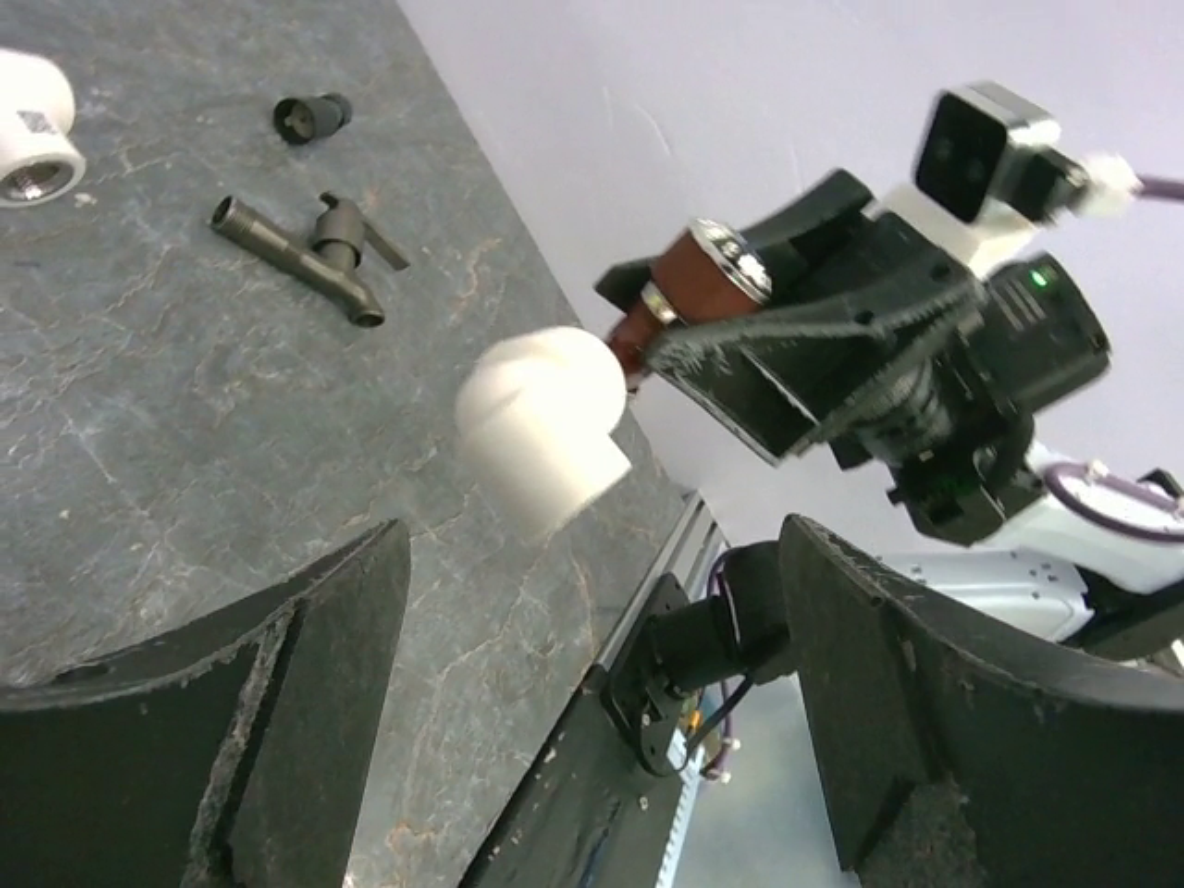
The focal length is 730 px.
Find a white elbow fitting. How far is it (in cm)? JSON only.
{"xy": [43, 165], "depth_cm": 28.2}
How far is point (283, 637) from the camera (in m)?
0.091
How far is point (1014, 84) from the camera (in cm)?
65.5
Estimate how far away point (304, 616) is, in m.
0.097
